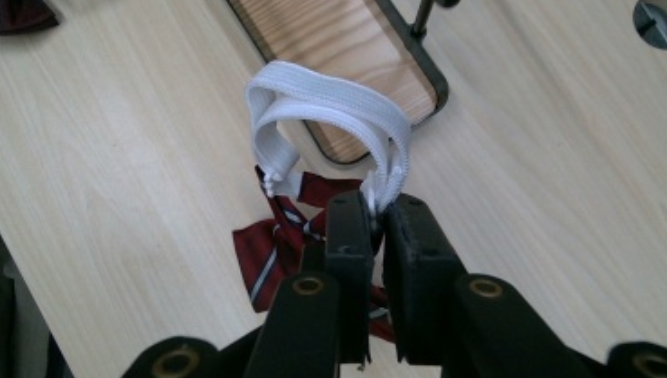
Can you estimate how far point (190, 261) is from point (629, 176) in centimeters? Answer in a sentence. My estimate is 33 centimeters.
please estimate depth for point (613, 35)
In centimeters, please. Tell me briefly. Looks like 31 centimeters.
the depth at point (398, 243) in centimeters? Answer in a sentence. It's 9 centimeters away.
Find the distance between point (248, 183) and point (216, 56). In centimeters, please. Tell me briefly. Estimated: 10 centimeters.
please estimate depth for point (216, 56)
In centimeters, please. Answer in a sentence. It's roughly 30 centimeters from the lens.
